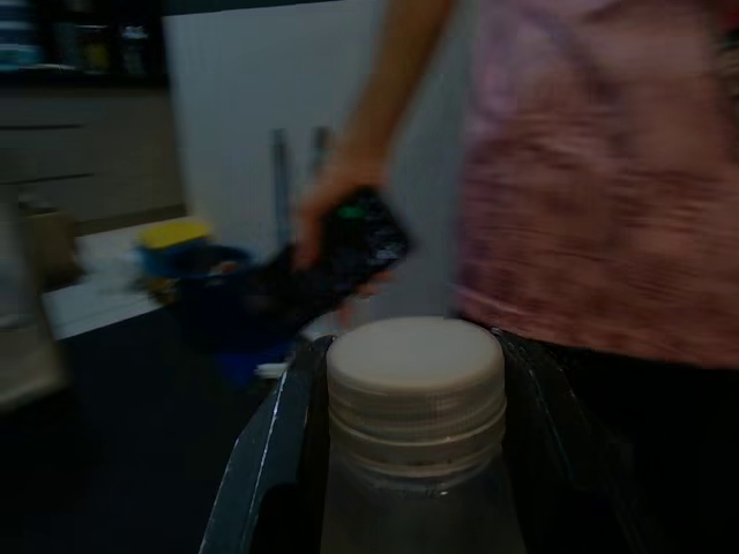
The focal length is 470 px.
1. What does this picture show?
A dim, blurry indoor view of a capped bottle held between dark gripper jaws, with a person in a pinkish top holding a dark device behind it.
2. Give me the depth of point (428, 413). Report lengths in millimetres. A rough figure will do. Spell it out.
seventy-five millimetres
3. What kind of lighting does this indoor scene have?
dim, dark lighting
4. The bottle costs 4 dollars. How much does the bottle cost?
4 dollars
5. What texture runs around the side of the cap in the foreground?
ribbed
